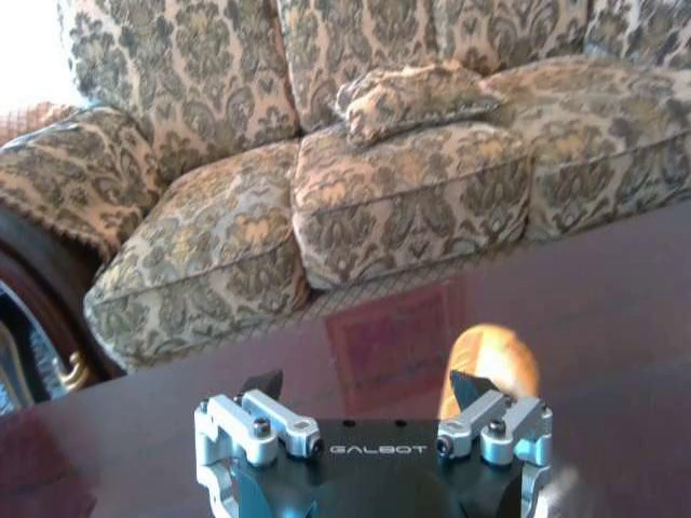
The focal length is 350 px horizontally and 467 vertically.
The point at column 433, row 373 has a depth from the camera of 14.5in.
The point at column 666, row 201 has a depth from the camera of 32.4in.
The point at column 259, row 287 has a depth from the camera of 32.6in.
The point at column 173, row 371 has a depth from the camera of 18.1in.
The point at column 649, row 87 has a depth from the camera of 33.6in.
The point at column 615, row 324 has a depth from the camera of 14.0in.
